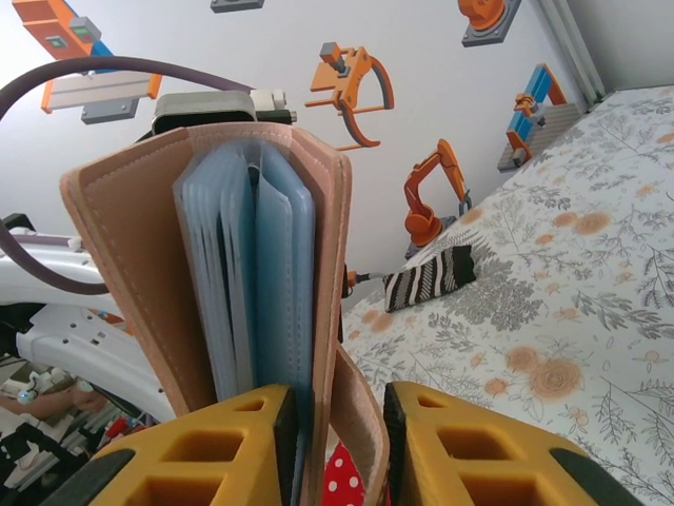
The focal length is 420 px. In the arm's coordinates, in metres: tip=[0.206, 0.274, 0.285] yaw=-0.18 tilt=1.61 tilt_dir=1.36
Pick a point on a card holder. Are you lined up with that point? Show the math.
Card holder: at (126, 253)
Spot straight below the gripper: (340, 403)
Error right in the picture ≈ -0.011 m
Error up in the picture ≈ -0.001 m
Picture right, in the arm's axes = (cos(yaw), sin(yaw)) = (cos(-0.18), sin(-0.18)) = (0.984, -0.179)
Picture up, in the arm's axes = (-sin(yaw), cos(yaw)) = (0.179, 0.984)
Move = error right × picture right + error up × picture up = -0.011 × (0.984, -0.179) + (-0.001) × (0.179, 0.984) = (-0.011, 0.001) m
Target = tip + move = (0.206, 0.274) + (-0.011, 0.001) = (0.195, 0.275) m
Distance to move = √((-0.011)² + 0.001²) = 0.011 m
Lined up (within 0.02 m)? 0.011 < 0.02, so yes
